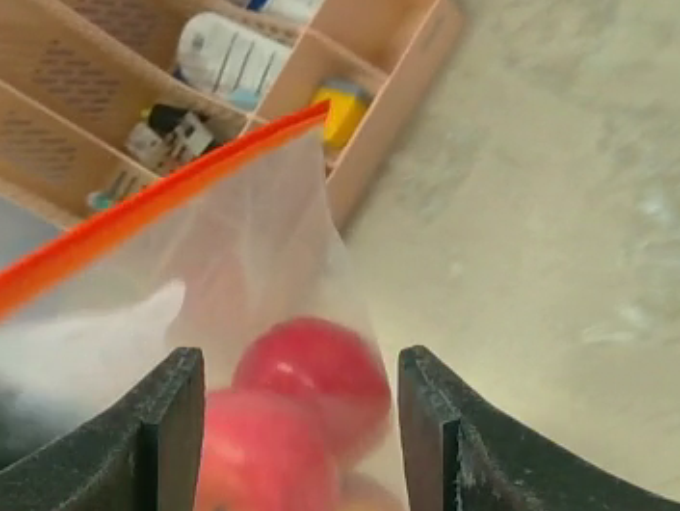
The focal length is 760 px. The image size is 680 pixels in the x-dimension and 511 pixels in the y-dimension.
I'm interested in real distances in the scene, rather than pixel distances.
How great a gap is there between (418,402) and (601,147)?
0.450 meters

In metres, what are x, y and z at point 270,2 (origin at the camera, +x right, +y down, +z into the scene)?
(-0.065, -0.236, 0.712)

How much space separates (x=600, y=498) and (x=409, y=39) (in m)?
0.604

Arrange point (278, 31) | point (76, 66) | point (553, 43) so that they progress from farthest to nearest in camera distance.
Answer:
point (76, 66) → point (278, 31) → point (553, 43)

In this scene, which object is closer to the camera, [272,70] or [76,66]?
[272,70]

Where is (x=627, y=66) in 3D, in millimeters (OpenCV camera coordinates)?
(200, -131, 538)

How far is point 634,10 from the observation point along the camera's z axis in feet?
1.811

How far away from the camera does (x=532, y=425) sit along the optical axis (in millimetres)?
482

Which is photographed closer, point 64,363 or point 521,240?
point 64,363

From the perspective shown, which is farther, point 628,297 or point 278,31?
point 278,31

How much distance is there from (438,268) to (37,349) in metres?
0.378

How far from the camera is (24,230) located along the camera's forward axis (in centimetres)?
79.4

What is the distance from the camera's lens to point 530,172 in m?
0.549

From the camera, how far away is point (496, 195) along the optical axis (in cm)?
55.8

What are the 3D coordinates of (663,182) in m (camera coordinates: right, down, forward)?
(0.207, -0.047, 0.494)

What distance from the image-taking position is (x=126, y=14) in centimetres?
75.6

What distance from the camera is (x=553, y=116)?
55.6cm

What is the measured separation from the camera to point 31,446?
21.3cm

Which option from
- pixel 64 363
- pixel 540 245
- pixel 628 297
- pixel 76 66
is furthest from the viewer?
pixel 76 66

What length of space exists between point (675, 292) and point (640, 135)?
113mm

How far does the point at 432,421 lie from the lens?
107 millimetres

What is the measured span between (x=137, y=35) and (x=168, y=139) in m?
0.113

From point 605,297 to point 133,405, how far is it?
42.8 centimetres
